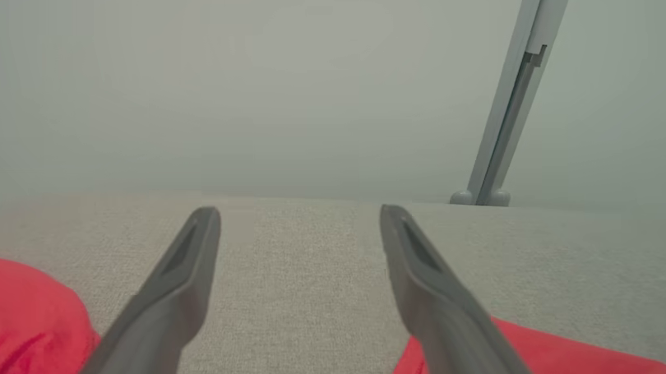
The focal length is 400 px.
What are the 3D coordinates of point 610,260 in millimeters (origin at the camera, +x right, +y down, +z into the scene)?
(249, 66, 373)

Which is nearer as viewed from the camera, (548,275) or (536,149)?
(548,275)

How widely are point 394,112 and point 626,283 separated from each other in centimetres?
41.2

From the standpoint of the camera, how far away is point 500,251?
1.202 feet

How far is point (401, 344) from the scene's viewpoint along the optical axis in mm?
260

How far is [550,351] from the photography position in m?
0.26

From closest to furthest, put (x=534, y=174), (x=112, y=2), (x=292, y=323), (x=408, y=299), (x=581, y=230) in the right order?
(x=408, y=299) < (x=292, y=323) < (x=581, y=230) < (x=112, y=2) < (x=534, y=174)

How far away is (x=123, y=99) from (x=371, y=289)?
516 mm

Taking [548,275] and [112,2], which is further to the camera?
[112,2]

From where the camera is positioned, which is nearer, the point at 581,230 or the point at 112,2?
the point at 581,230

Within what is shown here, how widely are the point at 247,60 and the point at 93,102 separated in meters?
0.25

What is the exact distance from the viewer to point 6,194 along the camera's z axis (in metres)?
0.66

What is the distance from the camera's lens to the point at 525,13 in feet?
2.04

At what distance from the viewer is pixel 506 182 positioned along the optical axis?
776mm

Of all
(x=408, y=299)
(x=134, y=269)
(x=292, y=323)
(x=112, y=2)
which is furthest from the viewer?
(x=112, y=2)

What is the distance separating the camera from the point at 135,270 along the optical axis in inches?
11.83

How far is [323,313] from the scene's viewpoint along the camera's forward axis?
0.28 meters

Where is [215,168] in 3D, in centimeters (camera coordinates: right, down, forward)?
(-20.3, -3.2, 68.4)

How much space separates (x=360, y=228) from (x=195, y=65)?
1.275ft

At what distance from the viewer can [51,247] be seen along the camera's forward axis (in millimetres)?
320

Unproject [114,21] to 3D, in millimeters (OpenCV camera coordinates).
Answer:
(-313, -238, 557)

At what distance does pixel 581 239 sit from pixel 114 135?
655 mm

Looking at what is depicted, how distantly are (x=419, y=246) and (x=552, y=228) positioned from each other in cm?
38.4
